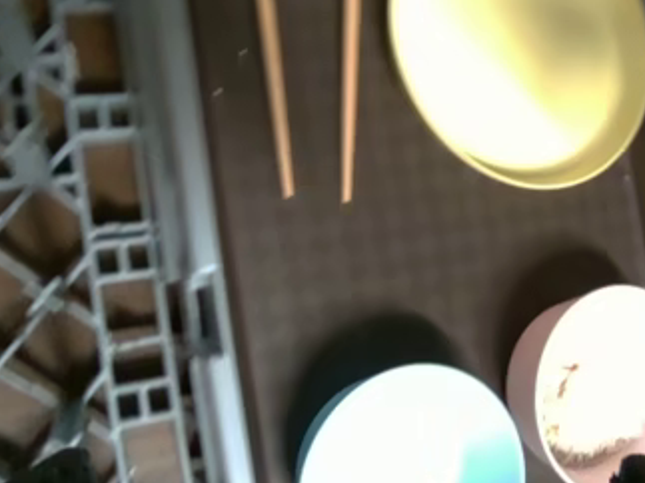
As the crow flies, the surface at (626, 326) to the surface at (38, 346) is 32.3 cm.
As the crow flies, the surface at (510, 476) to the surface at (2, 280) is 26.3 cm.
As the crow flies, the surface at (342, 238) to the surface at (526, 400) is 13.6 cm.
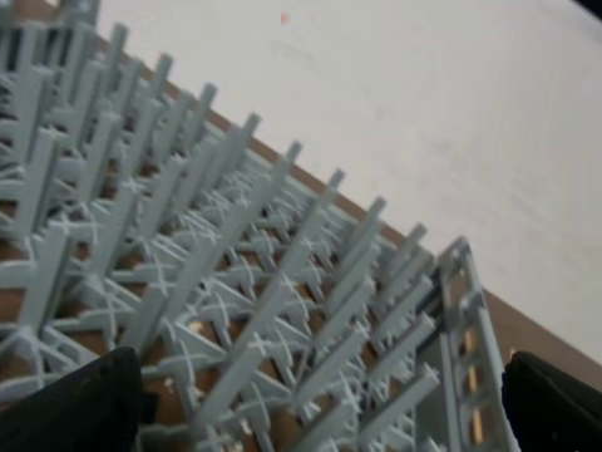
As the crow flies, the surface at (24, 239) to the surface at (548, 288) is 67.1 cm.
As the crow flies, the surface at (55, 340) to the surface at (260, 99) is 44.8 cm.
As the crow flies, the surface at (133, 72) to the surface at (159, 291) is 30.0 cm.
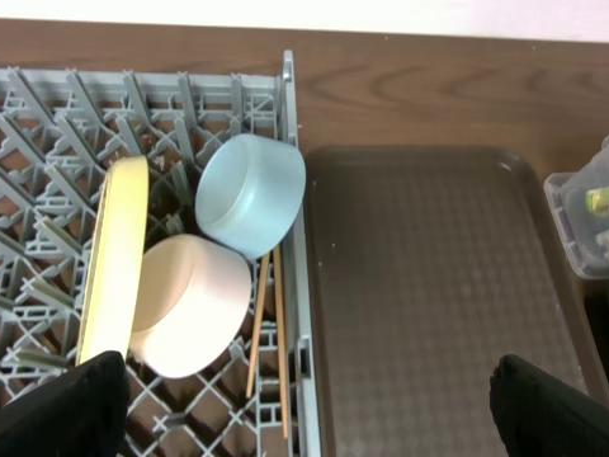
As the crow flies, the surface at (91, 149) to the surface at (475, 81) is 50.7 cm.
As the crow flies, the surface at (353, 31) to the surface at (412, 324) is 42.2 cm.
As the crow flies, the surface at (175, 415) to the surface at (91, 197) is 23.7 cm.
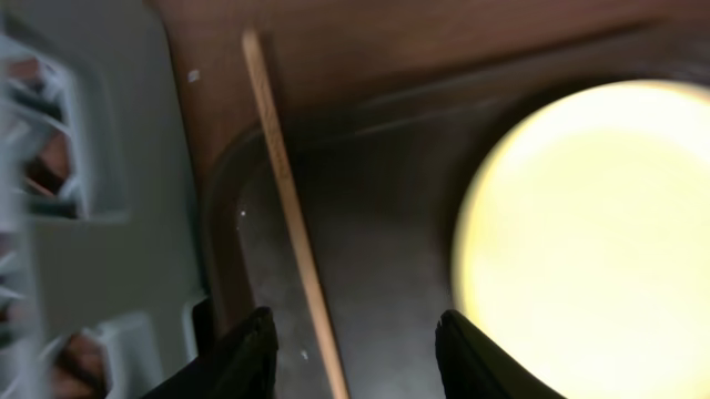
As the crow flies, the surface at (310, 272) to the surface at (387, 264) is 3.8 cm.
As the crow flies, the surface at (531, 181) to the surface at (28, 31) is 20.3 cm.
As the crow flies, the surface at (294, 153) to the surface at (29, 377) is 12.9 cm.
